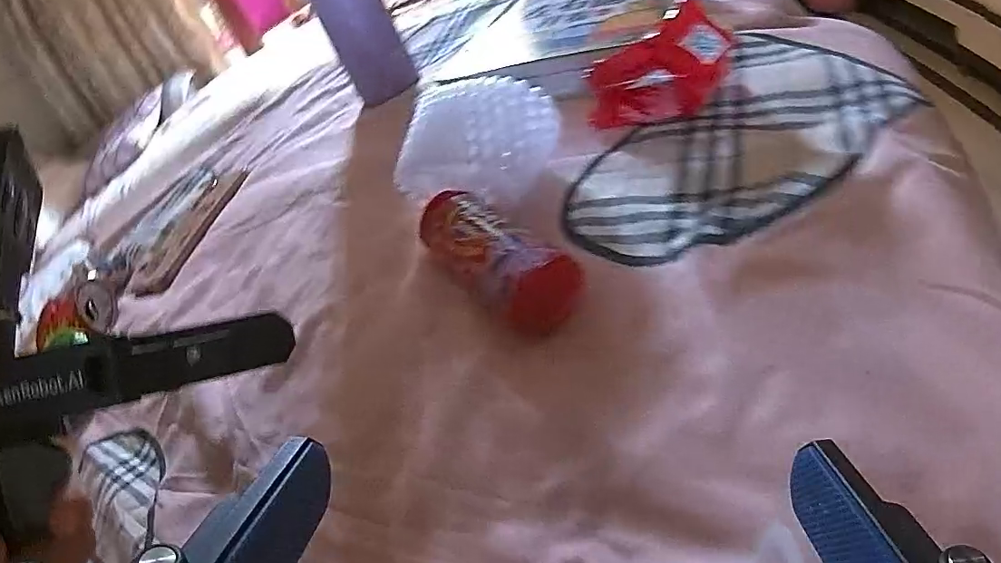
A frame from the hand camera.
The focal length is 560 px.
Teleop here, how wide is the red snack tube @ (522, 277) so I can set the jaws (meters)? 0.030 m
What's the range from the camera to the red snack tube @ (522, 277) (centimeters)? 19.2 cm
